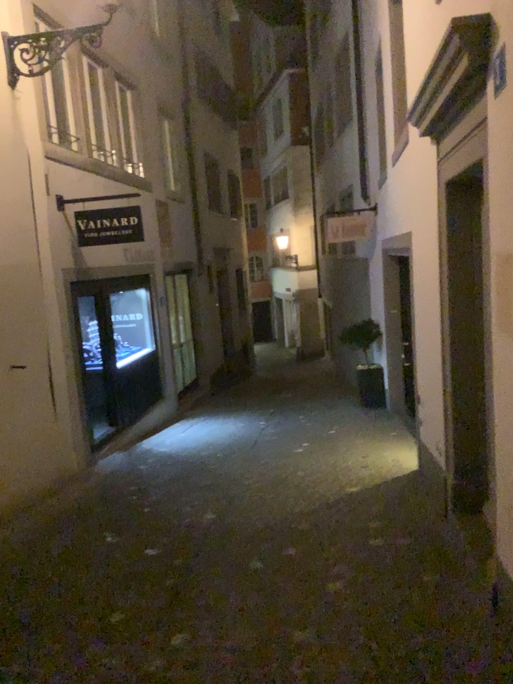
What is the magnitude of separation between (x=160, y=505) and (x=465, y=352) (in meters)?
2.75

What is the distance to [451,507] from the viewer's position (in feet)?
13.6

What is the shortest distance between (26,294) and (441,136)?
11.4ft

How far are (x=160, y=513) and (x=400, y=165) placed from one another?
3.41 m

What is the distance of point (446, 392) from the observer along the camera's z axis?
4.03m

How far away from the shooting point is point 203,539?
403 cm

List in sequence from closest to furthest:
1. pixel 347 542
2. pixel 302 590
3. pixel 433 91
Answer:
1. pixel 433 91
2. pixel 302 590
3. pixel 347 542

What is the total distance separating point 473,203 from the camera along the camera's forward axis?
11.9ft

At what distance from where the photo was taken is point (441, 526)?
3.93 meters

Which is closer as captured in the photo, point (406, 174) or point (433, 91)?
point (433, 91)

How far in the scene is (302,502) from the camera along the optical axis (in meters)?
4.73

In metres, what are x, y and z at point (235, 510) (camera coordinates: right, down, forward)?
(-0.17, 1.45, 4.63)

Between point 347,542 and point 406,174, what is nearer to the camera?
point 347,542

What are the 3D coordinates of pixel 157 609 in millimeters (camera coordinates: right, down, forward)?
(-536, 1506, 3082)

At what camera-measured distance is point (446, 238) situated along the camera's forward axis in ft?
12.6

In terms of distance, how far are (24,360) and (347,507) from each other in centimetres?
294

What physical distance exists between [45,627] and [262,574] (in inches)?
49.0

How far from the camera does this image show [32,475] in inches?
186

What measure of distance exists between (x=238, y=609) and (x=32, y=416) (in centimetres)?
265

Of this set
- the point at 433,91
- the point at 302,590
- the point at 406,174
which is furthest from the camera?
the point at 406,174

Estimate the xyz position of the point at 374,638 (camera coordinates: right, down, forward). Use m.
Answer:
(0.56, 1.44, 2.66)

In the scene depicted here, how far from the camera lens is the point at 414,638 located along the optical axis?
265 centimetres
